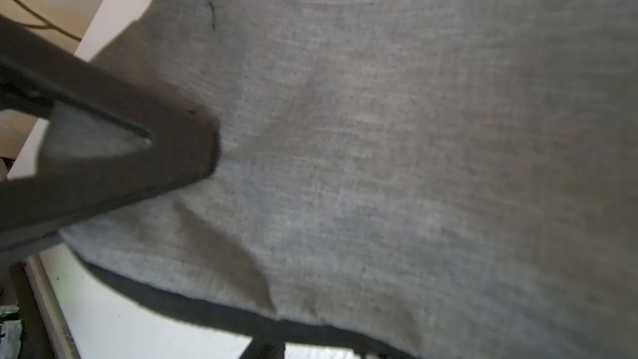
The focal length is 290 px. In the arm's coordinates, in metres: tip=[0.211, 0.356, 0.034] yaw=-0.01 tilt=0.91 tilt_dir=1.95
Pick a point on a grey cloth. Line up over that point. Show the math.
Grey cloth: pixel (475, 88)
Where the gripper would land: (343, 335)
Error right in the image: about 0.048 m
Error up in the image: about 0.057 m
Image right, in the arm's axes = (cos(yaw), sin(yaw)) = (cos(-0.01), sin(-0.01)) = (1.000, -0.010)
Image up, in the arm's axes = (-sin(yaw), cos(yaw)) = (0.010, 1.000)
Move = error right * image right + error up * image up = 0.048 * (1.000, -0.010) + 0.057 * (0.010, 1.000) = (0.049, 0.057) m
Goal = tip + move = (0.211, 0.356) + (0.049, 0.057) = (0.260, 0.413) m
Length of the move = sqrt(0.049^2 + 0.057^2) = 0.075 m
Lined up before moving (within 0.02 m)? 0.075 >= 0.02, so no
